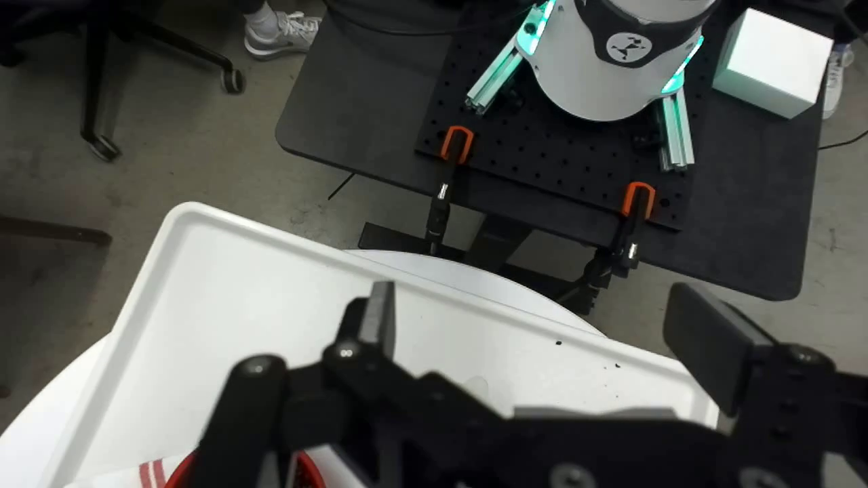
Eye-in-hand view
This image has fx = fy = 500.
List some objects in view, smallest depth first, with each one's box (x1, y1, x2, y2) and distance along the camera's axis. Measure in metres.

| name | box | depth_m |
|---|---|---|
| orange black clamp | [557, 182, 656, 314] | 0.531 |
| orange black clamp | [426, 125, 474, 256] | 0.556 |
| black perforated board | [416, 2, 736, 230] | 0.574 |
| white box | [713, 9, 833, 119] | 0.574 |
| white plastic tray | [41, 203, 718, 488] | 0.596 |
| white sneaker | [245, 12, 321, 60] | 1.564 |

